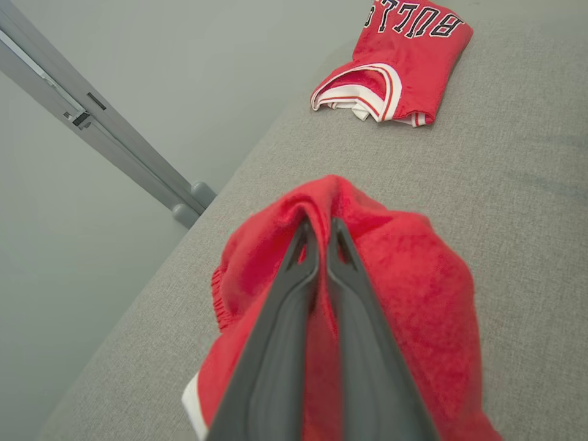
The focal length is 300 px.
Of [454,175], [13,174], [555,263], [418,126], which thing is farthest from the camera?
[13,174]

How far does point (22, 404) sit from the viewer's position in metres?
0.531

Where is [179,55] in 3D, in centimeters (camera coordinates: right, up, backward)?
(-22.6, 32.8, -58.7)

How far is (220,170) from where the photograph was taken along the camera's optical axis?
0.730m

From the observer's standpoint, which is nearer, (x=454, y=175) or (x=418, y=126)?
(x=454, y=175)

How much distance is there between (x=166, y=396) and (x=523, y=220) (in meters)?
0.335

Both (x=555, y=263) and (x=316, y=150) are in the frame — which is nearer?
(x=555, y=263)

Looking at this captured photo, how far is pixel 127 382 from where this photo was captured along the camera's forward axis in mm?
296

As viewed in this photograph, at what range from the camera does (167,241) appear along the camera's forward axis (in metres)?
0.670

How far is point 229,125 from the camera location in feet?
2.349

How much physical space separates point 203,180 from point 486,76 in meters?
0.579

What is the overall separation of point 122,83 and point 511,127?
59.7 centimetres

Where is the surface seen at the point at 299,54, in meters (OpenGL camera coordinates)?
(0.017, 0.461, -0.807)

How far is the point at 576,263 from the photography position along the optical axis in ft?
0.651

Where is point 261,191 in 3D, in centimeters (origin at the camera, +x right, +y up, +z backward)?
(-3.9, 3.7, -37.2)

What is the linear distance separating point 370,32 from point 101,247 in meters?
0.590

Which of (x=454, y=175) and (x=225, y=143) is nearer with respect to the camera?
(x=454, y=175)

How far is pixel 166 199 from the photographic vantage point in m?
0.648

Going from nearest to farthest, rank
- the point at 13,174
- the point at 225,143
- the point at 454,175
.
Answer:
the point at 454,175
the point at 13,174
the point at 225,143

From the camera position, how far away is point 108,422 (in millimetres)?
278

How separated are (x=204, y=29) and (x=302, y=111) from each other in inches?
13.55

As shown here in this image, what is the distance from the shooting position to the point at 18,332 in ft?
1.657

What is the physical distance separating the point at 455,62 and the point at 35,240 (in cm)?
67.6
